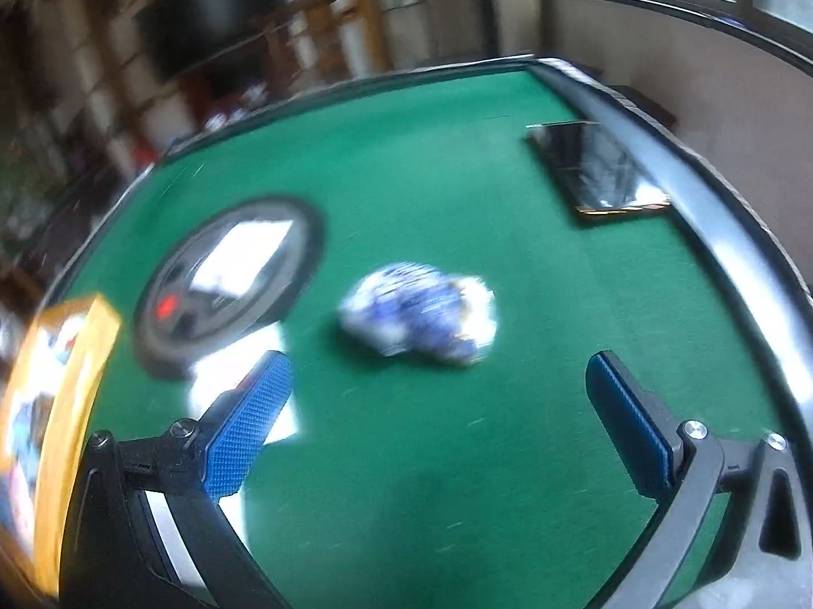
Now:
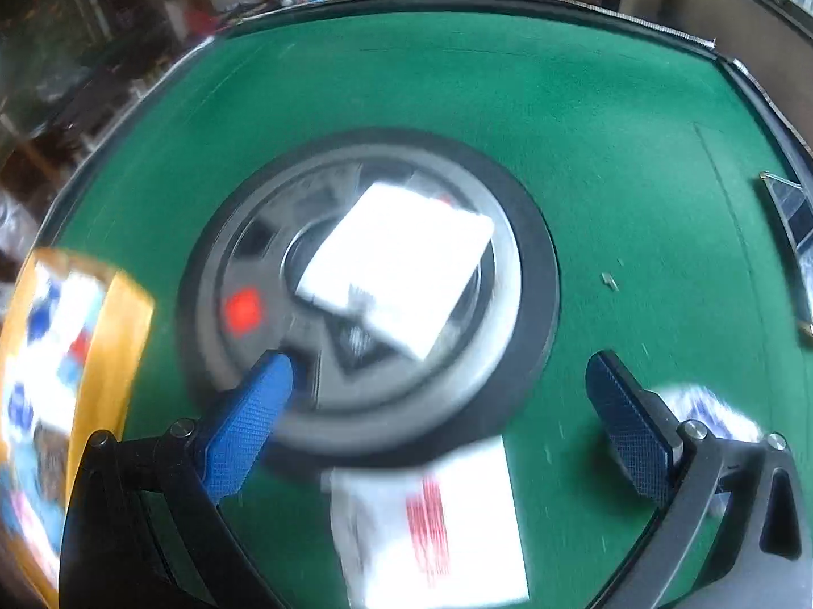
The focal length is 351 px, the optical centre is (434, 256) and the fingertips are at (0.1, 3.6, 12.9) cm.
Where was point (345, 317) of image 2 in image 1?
[212, 292]
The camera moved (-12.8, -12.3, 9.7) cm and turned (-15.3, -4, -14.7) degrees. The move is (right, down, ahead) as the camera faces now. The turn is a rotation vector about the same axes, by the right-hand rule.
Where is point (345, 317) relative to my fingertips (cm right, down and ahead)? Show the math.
Match in image 1: (212, 292)
Lens distortion: significant, but it mostly cancels in the depth
Without the rotation = (212, 292) rotated by (15.3, 4, 14.7) degrees = (249, 145)
Shift in y = 145 - 317 = -172 px
Pixels from centre = 145 - 256 = -111 px
Depth = (focal length · move down - pixels from centre · move ahead) / shift = (351 · (-12.3) - (-111) · 9.7) / (-172) = (-4317.3 - (-1076.7)) / (-172) = -3240.6 / (-172) = 18.8 cm
Right of the camera ≈ -4.9 cm
Down from the camera ≈ 3.4 cm
From the fingertips = (right, down, depth) - fingertips = (-4.9, 3.4, 18.8) - (0.1, 3.6, 12.9) = (-5.0, -0.2, 5.9) cm
Between the fingers? no
